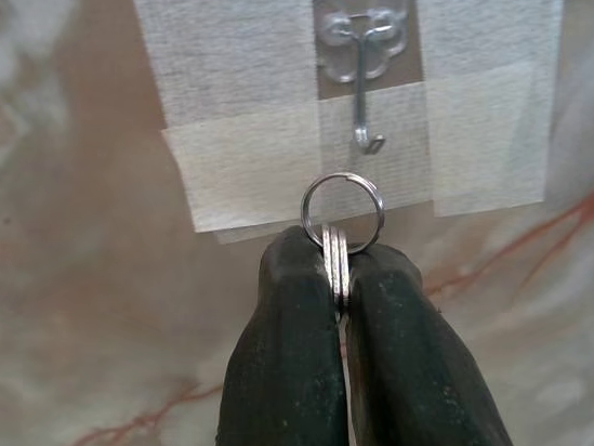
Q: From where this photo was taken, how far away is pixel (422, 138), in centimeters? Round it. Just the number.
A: 11
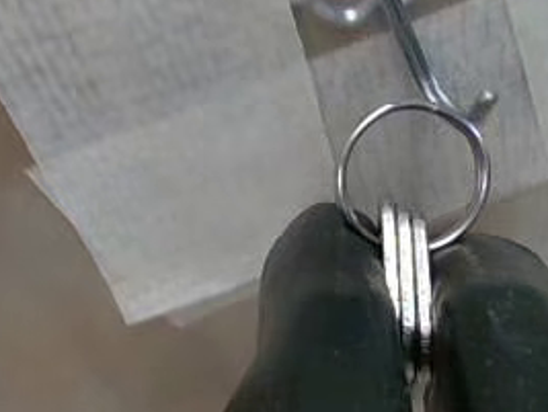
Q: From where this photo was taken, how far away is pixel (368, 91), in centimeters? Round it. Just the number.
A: 11
